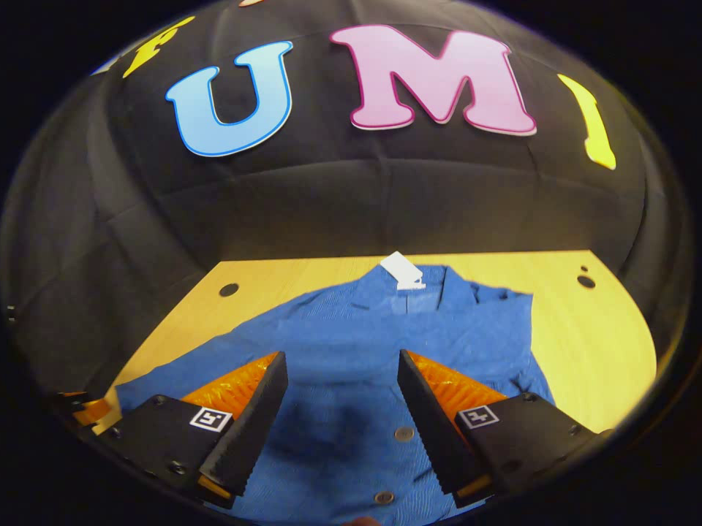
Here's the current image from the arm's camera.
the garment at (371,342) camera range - 0.34 m
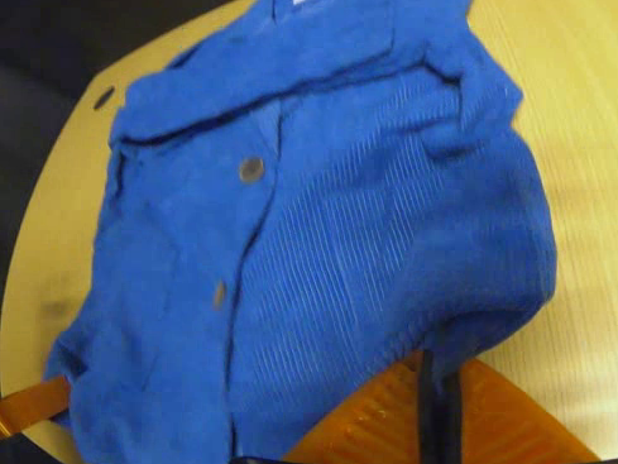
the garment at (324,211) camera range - 0.27 m
